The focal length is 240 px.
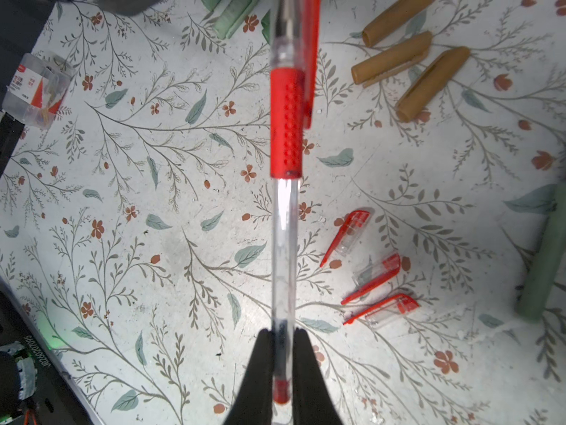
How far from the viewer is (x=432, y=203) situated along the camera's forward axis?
0.17m

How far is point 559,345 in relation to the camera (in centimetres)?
14.2

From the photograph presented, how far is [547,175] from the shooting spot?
0.15m

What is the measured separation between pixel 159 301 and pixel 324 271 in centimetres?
15.6

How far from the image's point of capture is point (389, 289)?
0.17 meters

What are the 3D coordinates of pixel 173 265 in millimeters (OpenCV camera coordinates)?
(-102, 45, 223)

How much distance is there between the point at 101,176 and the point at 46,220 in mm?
90

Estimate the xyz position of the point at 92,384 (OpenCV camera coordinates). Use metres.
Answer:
(-0.187, 0.157, 0.238)

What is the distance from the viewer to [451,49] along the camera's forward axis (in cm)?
16.7

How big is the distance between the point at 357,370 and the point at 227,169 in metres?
0.18

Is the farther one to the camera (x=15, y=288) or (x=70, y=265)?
(x=15, y=288)

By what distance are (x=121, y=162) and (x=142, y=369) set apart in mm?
191

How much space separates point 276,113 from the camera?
0.210 feet

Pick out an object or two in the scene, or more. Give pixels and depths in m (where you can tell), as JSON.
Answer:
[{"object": "floral table", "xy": [123, 228], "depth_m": 0.244}, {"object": "capped pen", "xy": [284, 238]}]

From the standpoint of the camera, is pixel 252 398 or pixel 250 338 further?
pixel 250 338

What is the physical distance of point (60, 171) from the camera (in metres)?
0.28

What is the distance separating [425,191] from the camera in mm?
170

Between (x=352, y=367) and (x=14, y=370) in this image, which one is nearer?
(x=352, y=367)
